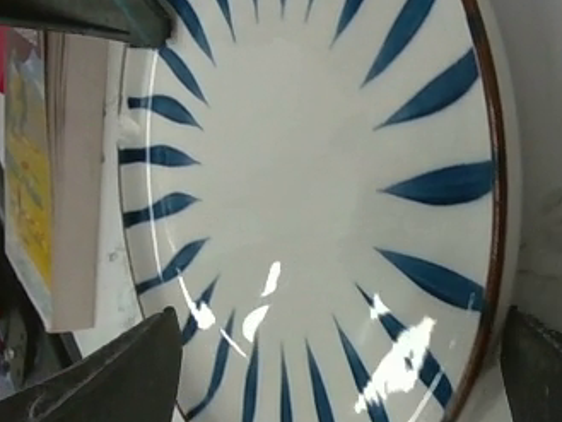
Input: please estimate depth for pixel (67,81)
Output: about 35 centimeters
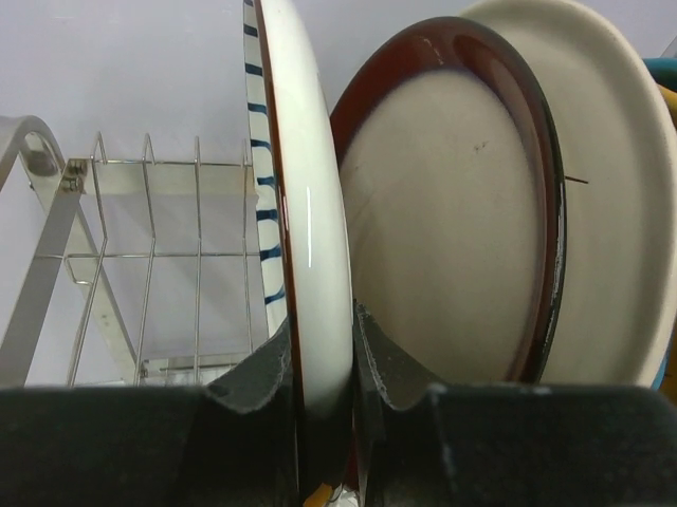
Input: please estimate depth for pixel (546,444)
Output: about 3 centimeters
